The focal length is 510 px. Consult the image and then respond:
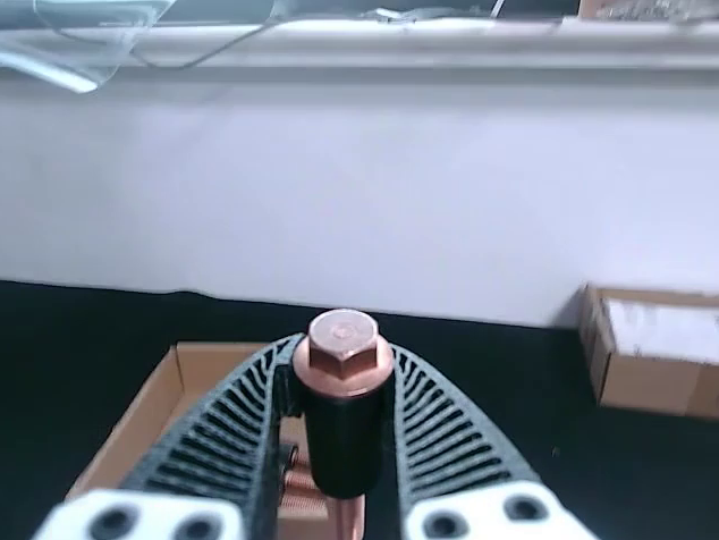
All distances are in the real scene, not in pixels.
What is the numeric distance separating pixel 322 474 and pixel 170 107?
44.3 cm

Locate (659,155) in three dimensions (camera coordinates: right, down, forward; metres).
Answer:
(0.244, -0.093, 0.411)

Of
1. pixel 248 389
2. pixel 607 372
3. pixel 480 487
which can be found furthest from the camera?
pixel 607 372

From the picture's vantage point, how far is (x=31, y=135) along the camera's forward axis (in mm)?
530

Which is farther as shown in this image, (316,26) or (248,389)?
(316,26)

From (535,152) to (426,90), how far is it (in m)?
0.106

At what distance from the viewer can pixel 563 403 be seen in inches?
15.70

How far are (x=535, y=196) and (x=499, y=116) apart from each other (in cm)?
7.8

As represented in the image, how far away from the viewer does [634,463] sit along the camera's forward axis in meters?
0.344

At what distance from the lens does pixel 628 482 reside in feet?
1.080

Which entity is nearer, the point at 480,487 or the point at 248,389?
the point at 480,487

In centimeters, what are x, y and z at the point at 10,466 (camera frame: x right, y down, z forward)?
(-24.7, 14.0, 36.7)

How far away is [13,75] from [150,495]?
568 millimetres

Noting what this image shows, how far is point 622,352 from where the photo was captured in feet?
1.220

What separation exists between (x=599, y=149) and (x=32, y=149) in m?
0.548

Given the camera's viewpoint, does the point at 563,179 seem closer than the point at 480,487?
No

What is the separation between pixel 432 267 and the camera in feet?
1.637

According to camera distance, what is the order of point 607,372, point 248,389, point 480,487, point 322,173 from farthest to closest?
1. point 322,173
2. point 607,372
3. point 248,389
4. point 480,487

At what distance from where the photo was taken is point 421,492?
82 millimetres

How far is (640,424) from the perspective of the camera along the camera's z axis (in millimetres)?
374

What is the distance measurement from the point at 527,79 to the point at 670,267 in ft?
0.689

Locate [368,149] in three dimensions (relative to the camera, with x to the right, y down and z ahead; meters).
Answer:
(0.008, -0.109, 0.462)

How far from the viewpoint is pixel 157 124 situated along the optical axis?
19.53 inches
